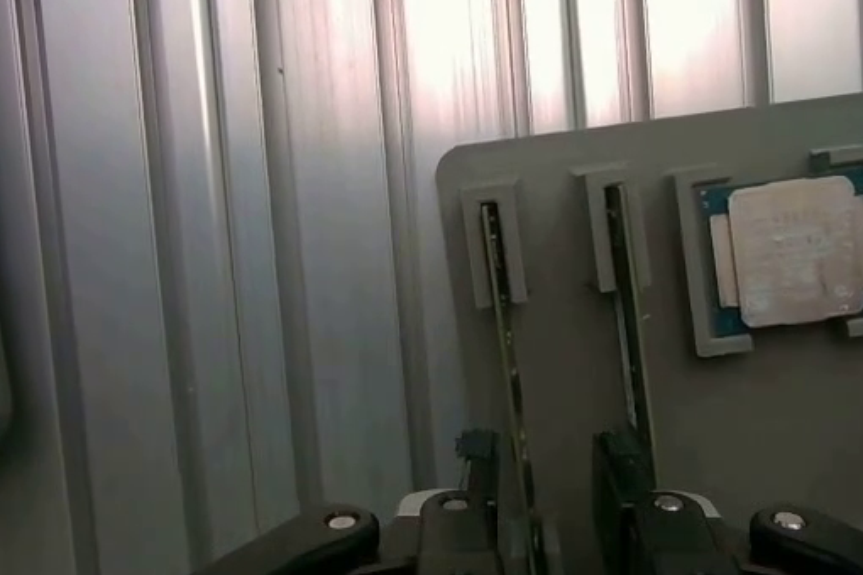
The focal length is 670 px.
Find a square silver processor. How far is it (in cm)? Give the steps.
Pixel: (799, 242)
Edges: (786, 182), (802, 321)
Size in pixels = √((802 − 786)² + (321 − 182)²) = 140 px
True size ≈ 4.3 cm
Distance = focal length × true size / size in pixels = 670 × 4.3 / 140 = 20.6 cm
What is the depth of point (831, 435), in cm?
21.6
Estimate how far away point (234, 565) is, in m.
0.086
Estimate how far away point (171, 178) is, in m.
0.222
